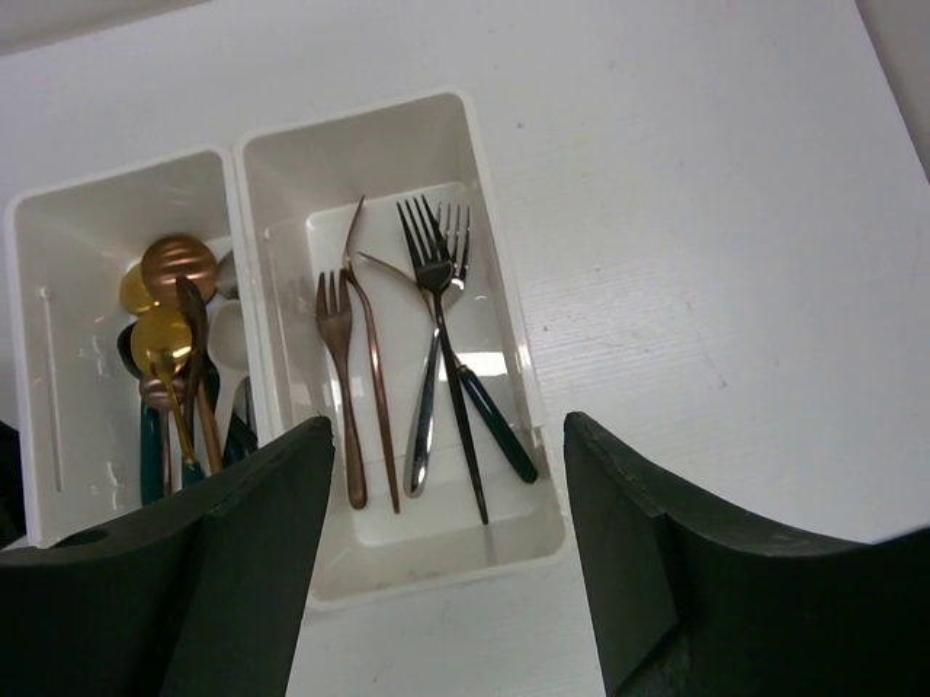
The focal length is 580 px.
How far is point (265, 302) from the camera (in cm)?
31.4
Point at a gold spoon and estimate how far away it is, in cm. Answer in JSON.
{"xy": [163, 337], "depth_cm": 36.5}
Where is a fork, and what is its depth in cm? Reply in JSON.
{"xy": [334, 312], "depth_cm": 39.8}
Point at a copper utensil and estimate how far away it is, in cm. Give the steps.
Position in the image: (179, 254)
Edge pixels: (143, 276), (217, 263)
Apparent size = sqrt((217 - 143)^2 + (276 - 263)^2) = 75 px
Real size ≈ 4.8 cm
Depth = focal length * real size / apparent size = 580 * 4.8 / 75 = 37.1 cm
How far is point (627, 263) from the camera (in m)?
0.399
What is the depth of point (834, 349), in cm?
38.1
